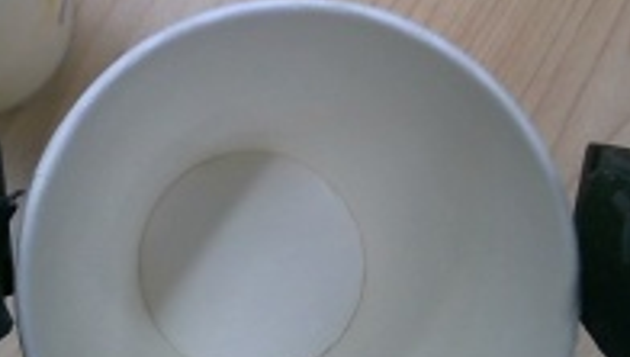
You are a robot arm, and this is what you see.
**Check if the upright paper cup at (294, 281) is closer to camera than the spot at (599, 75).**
yes

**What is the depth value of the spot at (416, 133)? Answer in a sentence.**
It's about 11.3 cm away.

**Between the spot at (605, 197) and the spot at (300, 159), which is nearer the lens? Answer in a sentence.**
That would be the spot at (605, 197).

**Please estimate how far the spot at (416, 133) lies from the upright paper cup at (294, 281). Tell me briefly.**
Close to 5.2 cm.

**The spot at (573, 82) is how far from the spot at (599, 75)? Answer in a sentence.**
The distance is about 0.7 cm.

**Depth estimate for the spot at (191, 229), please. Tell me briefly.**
15.0 cm from the camera.

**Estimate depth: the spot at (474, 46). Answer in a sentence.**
It's about 18.1 cm away.

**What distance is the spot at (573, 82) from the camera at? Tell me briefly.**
18.4 cm from the camera.

